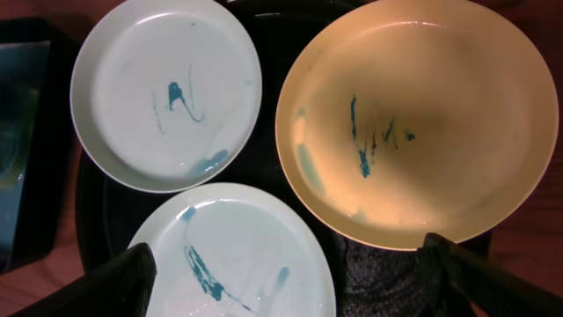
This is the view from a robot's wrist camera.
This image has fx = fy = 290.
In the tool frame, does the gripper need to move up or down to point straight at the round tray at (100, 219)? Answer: Move down.
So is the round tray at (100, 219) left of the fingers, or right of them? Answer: left
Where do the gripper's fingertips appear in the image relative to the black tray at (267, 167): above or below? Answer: In the image, the gripper's fingertips are below the black tray at (267, 167).
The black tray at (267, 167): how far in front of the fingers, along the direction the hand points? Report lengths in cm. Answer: The black tray at (267, 167) is 15.9 cm ahead.
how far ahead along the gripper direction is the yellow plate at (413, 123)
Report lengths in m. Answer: 0.137 m.
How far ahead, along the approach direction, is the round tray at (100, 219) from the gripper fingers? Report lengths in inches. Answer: The round tray at (100, 219): 6.3 in.
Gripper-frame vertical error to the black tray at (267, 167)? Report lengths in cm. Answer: You'd move 4.4 cm down.
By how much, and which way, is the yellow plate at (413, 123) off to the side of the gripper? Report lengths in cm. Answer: About 10.2 cm to the right, I think.
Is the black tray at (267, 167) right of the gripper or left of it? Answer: Hmm, left.
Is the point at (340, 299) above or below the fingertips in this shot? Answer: In the shot, the point at (340, 299) is below the fingertips.
